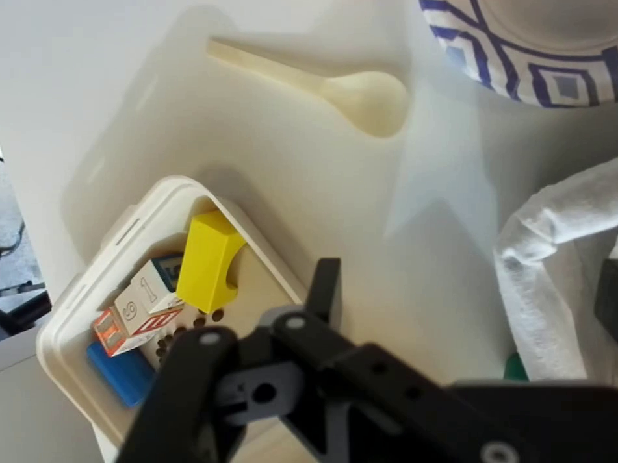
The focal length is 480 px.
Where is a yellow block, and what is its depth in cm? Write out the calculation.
Position in the image: (205, 289)
Edges: (183, 255), (229, 265)
Span in pixels = sqrt((229 - 183)^2 + (265 - 255)^2) = 47 px
True span ≈ 3.3 cm
Distance = focal length * true span / span in pixels = 480 * 3.3 / 47 = 33.7 cm
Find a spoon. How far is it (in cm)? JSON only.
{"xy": [366, 95], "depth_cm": 27.2}
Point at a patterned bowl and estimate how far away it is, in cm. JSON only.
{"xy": [578, 51], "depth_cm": 23.0}
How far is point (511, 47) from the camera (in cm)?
23.1
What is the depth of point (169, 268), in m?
0.340
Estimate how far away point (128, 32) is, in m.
0.329
